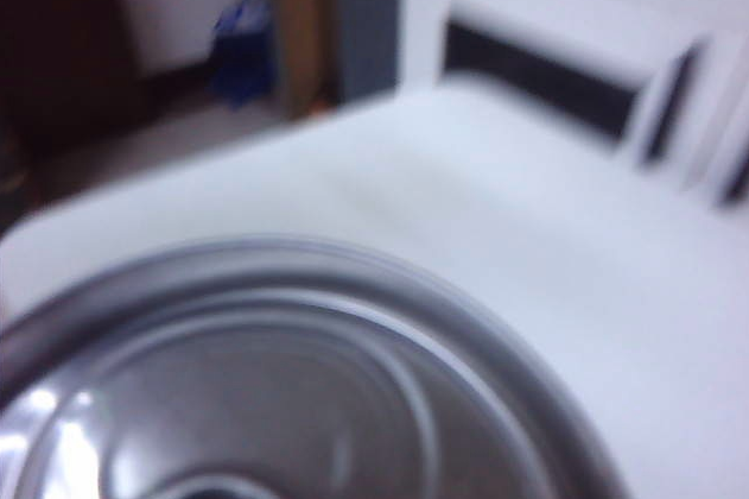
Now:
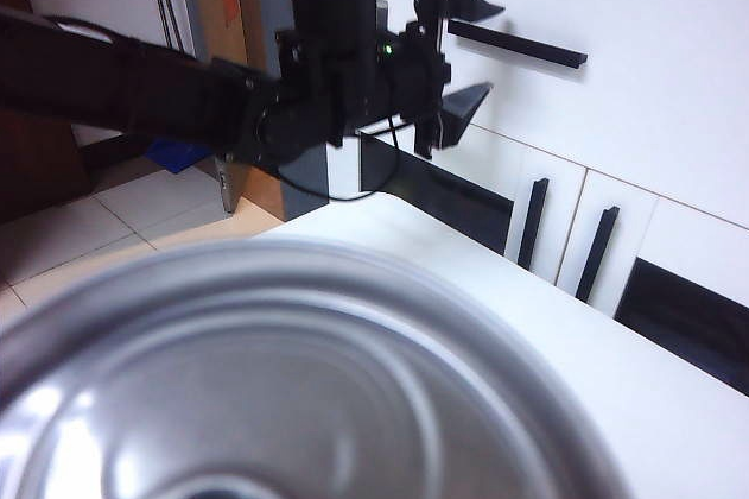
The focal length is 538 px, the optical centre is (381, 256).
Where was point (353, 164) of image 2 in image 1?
[426, 55]
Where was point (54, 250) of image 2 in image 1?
[115, 181]
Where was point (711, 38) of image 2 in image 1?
out of view
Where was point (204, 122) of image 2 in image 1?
moved
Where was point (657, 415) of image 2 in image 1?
out of view
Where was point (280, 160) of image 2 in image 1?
moved
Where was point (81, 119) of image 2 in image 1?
moved
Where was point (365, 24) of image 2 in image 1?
moved
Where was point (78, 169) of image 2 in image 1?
[139, 101]
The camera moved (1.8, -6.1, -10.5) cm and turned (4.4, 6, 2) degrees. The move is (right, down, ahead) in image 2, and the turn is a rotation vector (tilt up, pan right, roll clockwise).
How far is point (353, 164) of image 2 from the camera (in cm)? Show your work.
In image 1: (426, 55)
Lens distortion: small
Corrected for the turn = (426, 55) rotated by (-4.4, -6, -2) degrees = (363, 101)
Shift in y = 101 - 164 = -63 px
Pixels from centre = 101 - 256 = -155 px
Depth = (focal length * move down - pixels from centre * move ahead) / shift = (538 * (-6.1) - (-155) * (-10.5)) / (-63) = (-3281.8 - 1627.5) / (-63) = -4909.3 / (-63) = 77.9 cm
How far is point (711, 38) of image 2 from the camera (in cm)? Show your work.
In image 1: out of view, so can't triangulate
Estimated depth: about 40.7 cm
